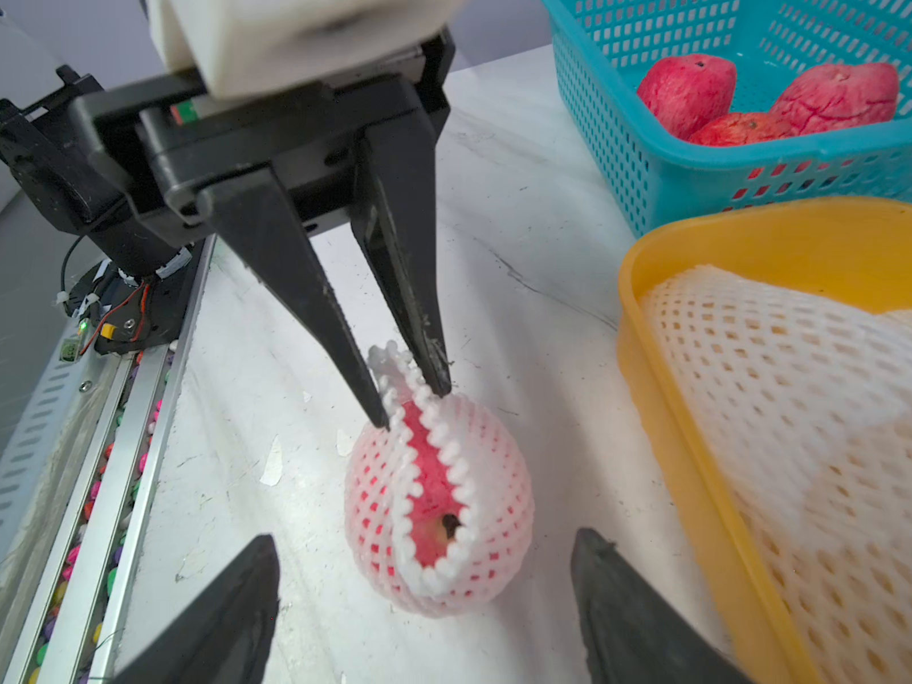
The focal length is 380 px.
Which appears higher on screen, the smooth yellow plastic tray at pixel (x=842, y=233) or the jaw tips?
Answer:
The smooth yellow plastic tray at pixel (x=842, y=233).
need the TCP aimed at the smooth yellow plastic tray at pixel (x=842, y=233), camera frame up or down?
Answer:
Up.
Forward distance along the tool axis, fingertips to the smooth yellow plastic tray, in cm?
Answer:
Approx. 14.4 centimetres.
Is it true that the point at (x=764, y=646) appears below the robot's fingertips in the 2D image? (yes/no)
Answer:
Yes.
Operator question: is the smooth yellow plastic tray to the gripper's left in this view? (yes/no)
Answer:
No.
